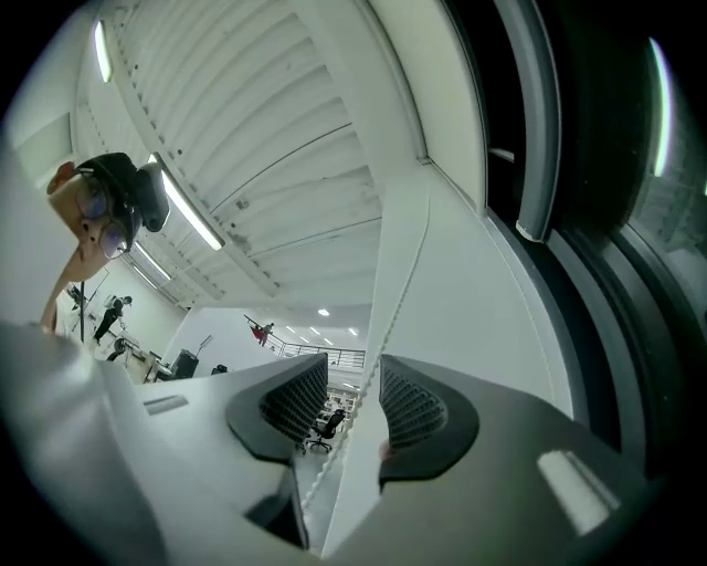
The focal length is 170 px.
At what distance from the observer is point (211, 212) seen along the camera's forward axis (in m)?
1.494

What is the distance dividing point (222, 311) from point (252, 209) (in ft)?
12.308

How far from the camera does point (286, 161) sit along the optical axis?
41.38 inches

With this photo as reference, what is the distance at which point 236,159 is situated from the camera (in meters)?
1.048

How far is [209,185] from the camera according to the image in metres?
1.234

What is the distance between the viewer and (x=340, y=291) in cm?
189.2

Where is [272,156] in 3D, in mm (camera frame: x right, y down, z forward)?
(-606, -901, 1024)

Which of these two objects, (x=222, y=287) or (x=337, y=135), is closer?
(x=337, y=135)

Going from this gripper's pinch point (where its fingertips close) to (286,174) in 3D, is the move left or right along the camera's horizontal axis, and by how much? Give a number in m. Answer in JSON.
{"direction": "left", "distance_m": 0.505}

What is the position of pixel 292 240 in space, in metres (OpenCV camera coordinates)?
(-0.620, -0.366, 1.626)

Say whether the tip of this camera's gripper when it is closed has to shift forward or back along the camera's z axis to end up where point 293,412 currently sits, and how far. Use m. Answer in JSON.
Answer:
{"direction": "back", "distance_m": 0.034}

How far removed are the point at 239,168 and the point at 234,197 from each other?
315mm

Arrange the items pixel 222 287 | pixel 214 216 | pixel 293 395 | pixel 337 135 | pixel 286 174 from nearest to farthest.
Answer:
pixel 293 395
pixel 337 135
pixel 286 174
pixel 214 216
pixel 222 287

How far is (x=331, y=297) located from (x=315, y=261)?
458 millimetres

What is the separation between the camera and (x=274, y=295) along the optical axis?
88.69 inches

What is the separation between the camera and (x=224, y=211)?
1465 millimetres

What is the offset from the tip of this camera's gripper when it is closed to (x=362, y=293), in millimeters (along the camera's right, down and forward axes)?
(113, 132, 1679)

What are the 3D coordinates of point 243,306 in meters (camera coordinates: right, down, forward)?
(-1.907, 0.532, 2.584)

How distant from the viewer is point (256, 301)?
2.337 meters

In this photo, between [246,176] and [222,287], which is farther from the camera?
[222,287]

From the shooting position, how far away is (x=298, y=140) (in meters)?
0.925

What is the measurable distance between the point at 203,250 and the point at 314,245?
193.3 centimetres

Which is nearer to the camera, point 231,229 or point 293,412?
point 293,412

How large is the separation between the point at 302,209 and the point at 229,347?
4523 millimetres

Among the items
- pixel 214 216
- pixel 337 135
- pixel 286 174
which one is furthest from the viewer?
pixel 214 216

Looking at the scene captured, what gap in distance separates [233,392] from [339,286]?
187.4 cm

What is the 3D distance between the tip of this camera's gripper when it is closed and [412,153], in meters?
0.941
